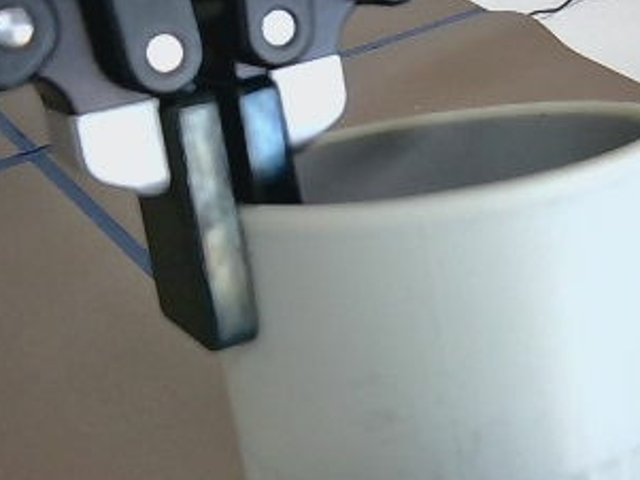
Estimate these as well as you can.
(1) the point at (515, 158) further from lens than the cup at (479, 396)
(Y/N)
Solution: Y
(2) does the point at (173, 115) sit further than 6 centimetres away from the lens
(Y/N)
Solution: Y
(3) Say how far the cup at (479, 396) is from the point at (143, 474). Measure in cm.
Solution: The distance is about 30 centimetres.
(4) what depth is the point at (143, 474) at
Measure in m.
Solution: Roughly 0.41 metres from the viewpoint.
